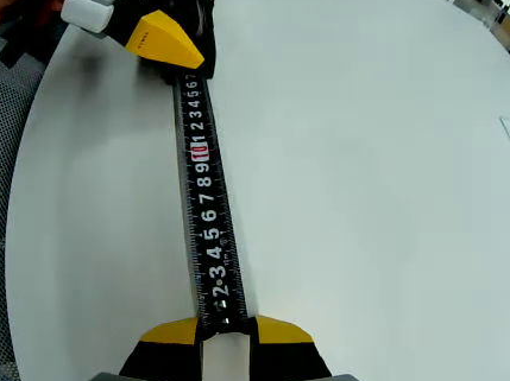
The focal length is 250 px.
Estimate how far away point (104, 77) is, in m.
0.186
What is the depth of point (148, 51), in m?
0.137
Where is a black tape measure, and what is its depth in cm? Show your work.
Position in the image: (213, 253)
Edges: (184, 208), (227, 201)
Size in the image = √((227 - 184)² + (208 - 201)²) = 44 px
Physical size ≈ 2.2 cm
Distance = focal length × physical size / size in the image = 250 × 2.2 / 44 = 12.5 cm
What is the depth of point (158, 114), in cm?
16.8
